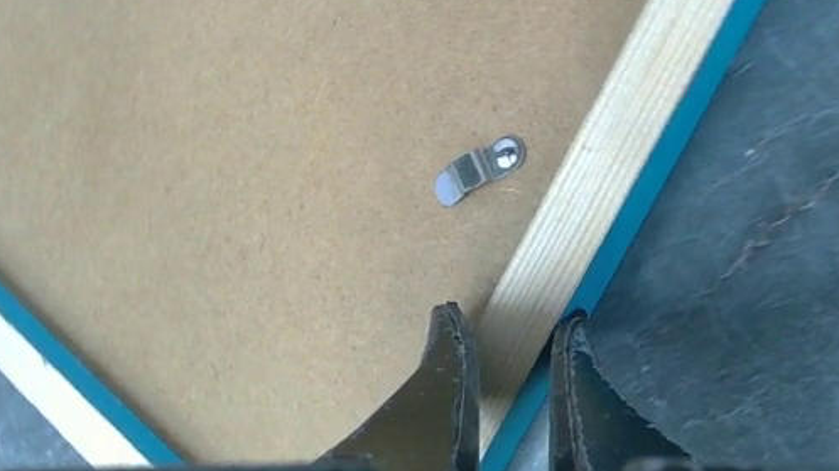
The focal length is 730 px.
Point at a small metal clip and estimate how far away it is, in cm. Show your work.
Location: (493, 161)
Edge pixels: (434, 193), (522, 144)
Span in pixels = √((522 - 434)² + (193 - 144)²) = 101 px
True span ≈ 2.3 cm
Distance from the camera = focal length · true span / span in pixels = 730 · 2.3 / 101 = 16.6 cm
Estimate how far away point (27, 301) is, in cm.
22.3
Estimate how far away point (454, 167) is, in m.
0.160
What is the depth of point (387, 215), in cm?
17.1
